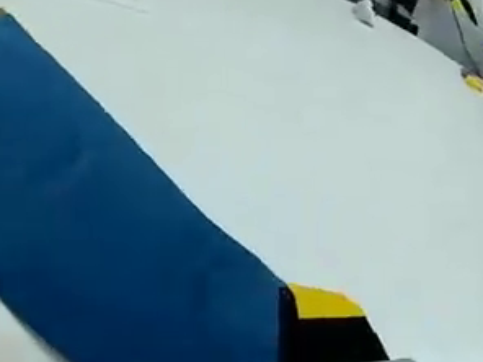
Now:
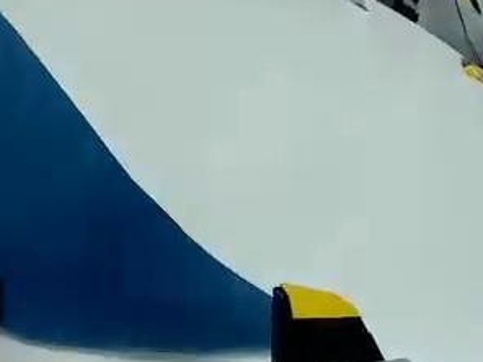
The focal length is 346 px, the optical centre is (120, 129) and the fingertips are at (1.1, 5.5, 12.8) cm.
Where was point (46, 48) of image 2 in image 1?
[86, 75]
